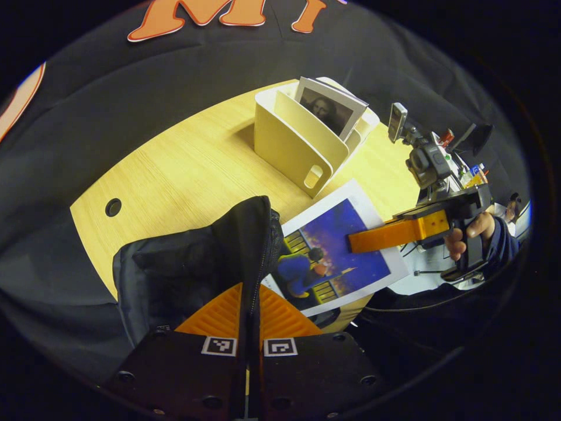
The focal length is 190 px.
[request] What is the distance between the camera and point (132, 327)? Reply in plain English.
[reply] Roughly 19.4cm from the viewpoint.
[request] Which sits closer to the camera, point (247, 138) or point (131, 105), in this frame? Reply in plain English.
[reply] point (131, 105)
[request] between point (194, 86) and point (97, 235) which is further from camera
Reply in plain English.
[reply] Point (194, 86) is further away.
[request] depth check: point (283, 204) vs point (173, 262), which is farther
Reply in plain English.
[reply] Point (283, 204), it's more distant.
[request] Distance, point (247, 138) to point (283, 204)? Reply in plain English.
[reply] roughly 25.8cm
